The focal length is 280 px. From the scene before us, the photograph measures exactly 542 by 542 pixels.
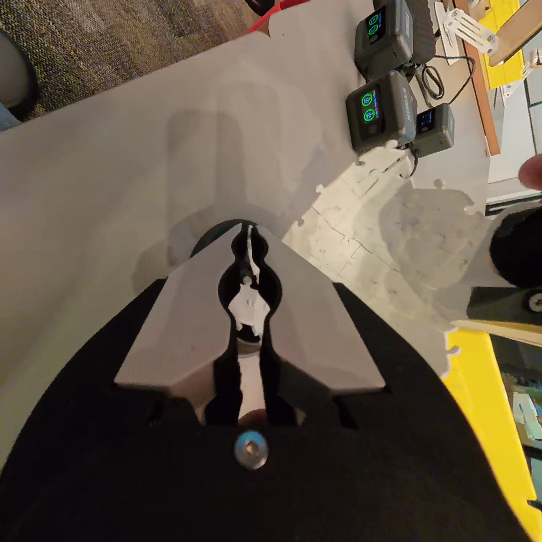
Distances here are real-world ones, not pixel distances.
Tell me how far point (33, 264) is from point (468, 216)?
8.43 inches

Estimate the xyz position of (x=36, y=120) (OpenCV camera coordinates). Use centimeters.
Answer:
(-10.0, -6.4, 10.9)

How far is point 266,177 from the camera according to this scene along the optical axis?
0.215m

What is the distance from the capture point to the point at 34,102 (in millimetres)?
617

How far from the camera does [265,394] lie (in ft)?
0.641

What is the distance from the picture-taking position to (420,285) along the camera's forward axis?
191mm

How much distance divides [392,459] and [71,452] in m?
0.058

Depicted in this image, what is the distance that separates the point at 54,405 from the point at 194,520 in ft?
0.126

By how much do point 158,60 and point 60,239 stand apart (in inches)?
42.35

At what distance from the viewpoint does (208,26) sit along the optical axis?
104.1 centimetres

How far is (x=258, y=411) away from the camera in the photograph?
7.49 inches

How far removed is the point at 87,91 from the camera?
724mm

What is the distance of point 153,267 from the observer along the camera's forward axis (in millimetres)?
144

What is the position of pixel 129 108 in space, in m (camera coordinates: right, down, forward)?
(-0.075, -0.086, 0.138)

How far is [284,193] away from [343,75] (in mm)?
228

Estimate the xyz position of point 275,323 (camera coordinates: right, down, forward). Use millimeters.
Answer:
(1, 14, 80)

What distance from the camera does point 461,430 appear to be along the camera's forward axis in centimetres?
6.2
